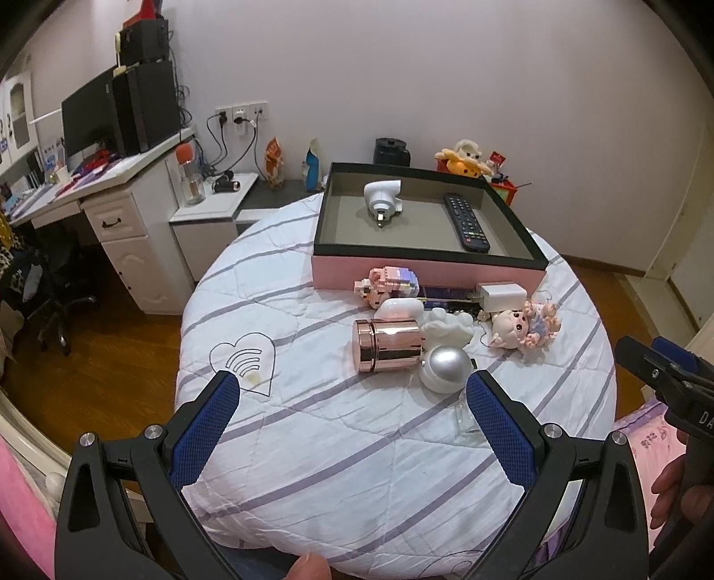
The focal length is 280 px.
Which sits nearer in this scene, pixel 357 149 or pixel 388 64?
pixel 388 64

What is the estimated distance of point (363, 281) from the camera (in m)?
0.273

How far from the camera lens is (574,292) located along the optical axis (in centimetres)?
32.1

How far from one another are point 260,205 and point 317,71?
62.9cm

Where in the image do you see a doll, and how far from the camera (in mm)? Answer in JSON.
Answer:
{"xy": [523, 328], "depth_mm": 240}

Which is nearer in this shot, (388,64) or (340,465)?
(340,465)

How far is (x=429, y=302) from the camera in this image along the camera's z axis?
11.36 inches

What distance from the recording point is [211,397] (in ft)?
0.277

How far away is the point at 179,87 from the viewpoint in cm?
80.3

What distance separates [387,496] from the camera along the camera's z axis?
6.36 inches

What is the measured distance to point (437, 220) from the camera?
414 millimetres

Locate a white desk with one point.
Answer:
[111, 200]

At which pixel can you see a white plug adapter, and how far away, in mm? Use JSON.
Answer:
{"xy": [383, 198], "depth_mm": 374}

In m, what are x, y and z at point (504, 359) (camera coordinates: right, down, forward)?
(0.160, 0.068, 0.248)

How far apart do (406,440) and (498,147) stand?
54.21 inches

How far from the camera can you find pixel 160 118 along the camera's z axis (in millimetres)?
740

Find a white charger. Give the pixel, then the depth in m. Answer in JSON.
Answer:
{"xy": [499, 296], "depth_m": 0.262}

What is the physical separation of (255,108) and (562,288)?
4.085 feet

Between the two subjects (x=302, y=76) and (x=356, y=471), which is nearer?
(x=356, y=471)

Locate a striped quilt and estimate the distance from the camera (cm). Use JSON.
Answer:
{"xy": [335, 446], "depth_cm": 18.9}

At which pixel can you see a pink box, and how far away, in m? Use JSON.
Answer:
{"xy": [424, 270], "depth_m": 0.283}

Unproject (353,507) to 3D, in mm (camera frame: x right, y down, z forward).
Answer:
(2, 156, 155)

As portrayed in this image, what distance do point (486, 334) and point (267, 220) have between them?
1.109ft
